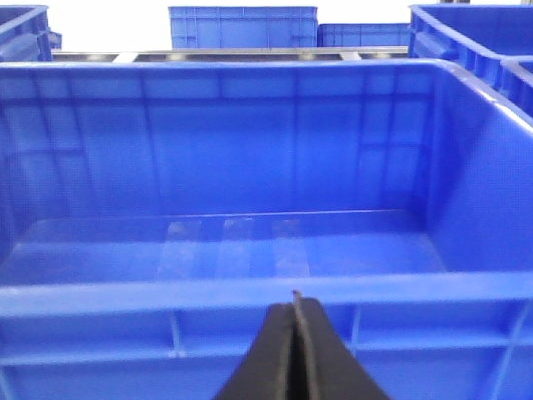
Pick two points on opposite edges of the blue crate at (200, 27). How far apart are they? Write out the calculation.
Physical span ≈ 31.4 cm
Edges: (171, 27), (316, 27)
Span in the image = 316 − 171 = 145 px
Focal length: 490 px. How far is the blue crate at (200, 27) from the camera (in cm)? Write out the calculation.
Depth = focal length × physical span / span in the image = 490 × 31.4 / 145 = 106.1 cm
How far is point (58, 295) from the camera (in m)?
0.176
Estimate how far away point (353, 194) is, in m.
0.481
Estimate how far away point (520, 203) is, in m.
0.309
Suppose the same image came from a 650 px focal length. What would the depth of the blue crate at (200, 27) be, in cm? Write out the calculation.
Depth = focal length × physical span / span in the image = 650 × 31.4 / 145 = 140.8 cm
